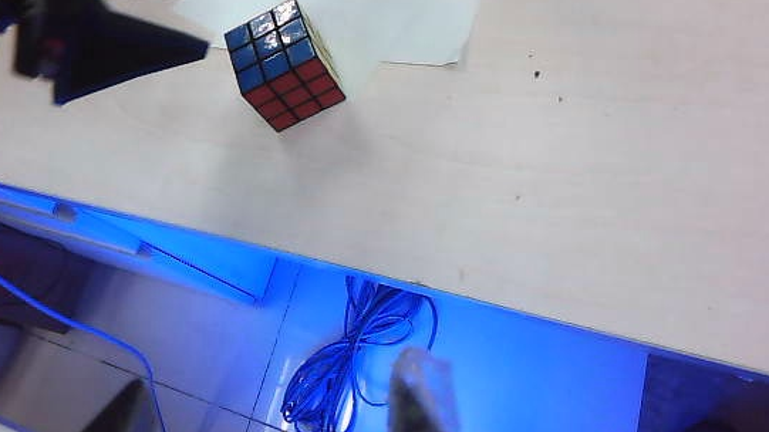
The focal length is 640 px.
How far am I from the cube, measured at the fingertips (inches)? 13.1 in
